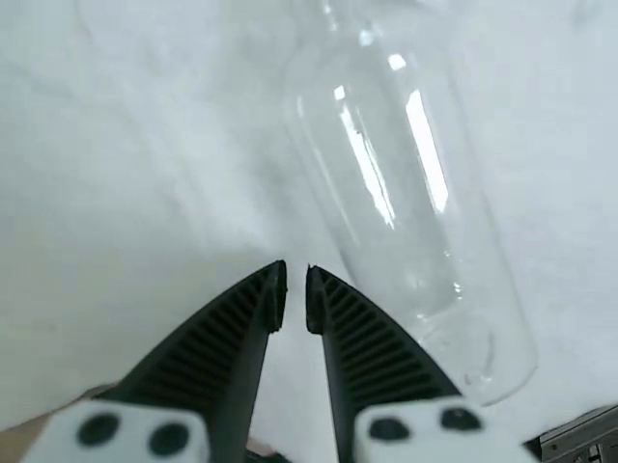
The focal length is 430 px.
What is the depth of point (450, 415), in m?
0.077
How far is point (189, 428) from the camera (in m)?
0.074
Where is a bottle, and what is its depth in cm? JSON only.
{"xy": [374, 113], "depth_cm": 14.0}
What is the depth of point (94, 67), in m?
0.121
